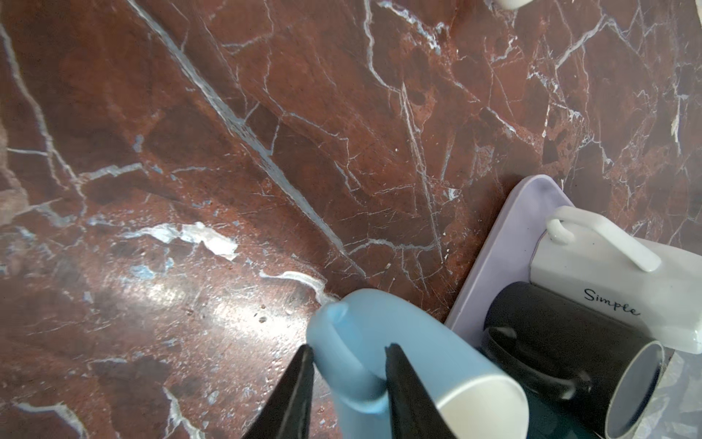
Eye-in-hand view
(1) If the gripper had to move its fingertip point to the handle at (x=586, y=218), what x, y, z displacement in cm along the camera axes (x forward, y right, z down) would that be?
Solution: (10.1, 18.8, -5.1)
